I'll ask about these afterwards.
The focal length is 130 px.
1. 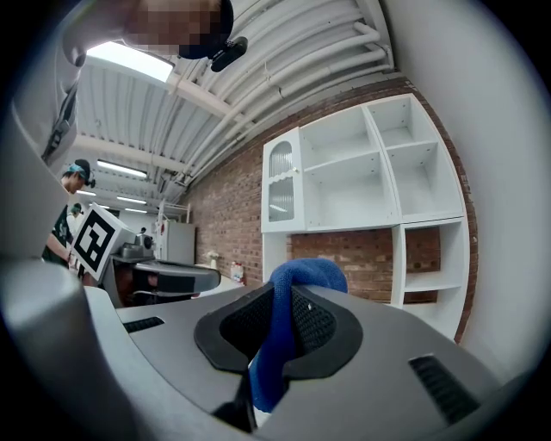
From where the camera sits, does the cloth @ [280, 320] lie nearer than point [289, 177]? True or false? True
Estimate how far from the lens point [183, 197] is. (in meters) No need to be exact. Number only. 3.4
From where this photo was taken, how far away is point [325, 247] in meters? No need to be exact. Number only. 0.8
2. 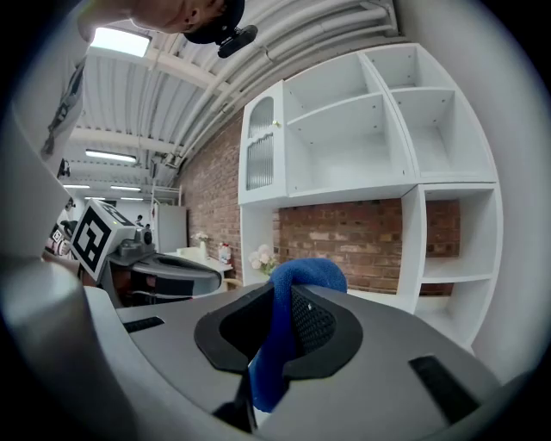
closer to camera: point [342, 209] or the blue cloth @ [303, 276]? blue cloth @ [303, 276]
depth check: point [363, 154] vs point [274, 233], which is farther point [274, 233]
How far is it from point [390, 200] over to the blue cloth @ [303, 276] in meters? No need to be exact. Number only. 0.6
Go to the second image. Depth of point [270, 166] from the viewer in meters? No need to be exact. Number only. 0.5
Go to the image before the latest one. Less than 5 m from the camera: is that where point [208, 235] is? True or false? True
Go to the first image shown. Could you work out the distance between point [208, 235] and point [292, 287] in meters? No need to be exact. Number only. 2.2
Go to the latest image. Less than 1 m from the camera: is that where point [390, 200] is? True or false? True
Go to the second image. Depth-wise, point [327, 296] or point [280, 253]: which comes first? point [327, 296]
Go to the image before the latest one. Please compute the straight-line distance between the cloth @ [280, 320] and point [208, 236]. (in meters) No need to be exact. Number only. 2.2
